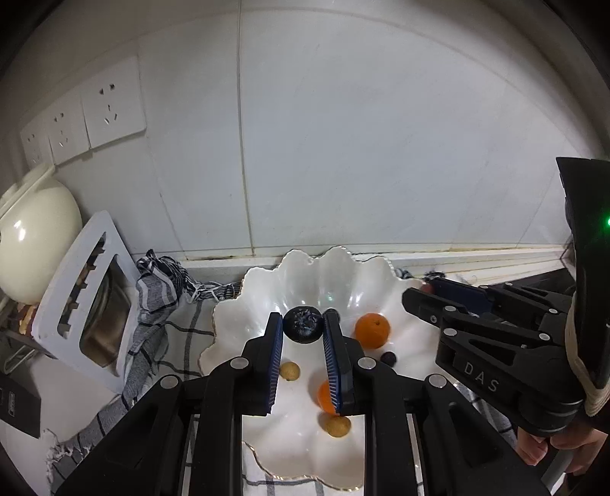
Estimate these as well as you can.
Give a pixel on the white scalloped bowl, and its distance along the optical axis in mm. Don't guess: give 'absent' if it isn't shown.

(244, 290), 267 mm

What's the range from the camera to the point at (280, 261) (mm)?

334

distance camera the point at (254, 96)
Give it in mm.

184

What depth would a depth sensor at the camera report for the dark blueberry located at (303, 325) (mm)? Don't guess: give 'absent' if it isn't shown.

116

